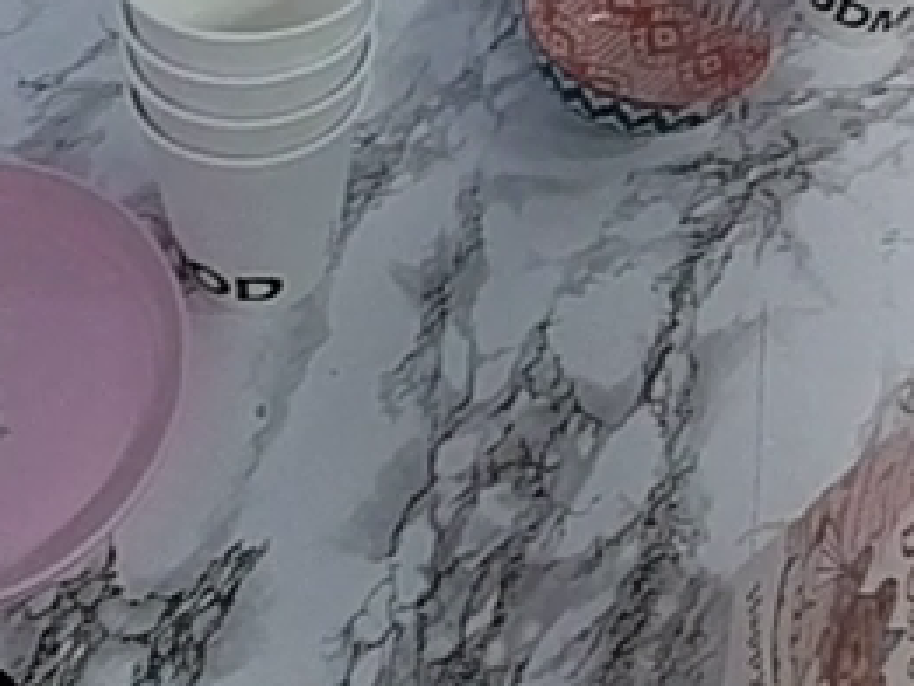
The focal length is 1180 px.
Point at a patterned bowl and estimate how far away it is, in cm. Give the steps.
Location: (642, 29)
Edges: (530, 33), (768, 33)
Apparent size = 768 - 530 = 238 px
True size ≈ 11.3 cm
Distance from the camera = focal length × true size / apparent size = 1180 × 11.3 / 238 = 56.0 cm
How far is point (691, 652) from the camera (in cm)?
42.7
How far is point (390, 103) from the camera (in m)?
0.543
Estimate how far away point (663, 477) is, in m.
0.464
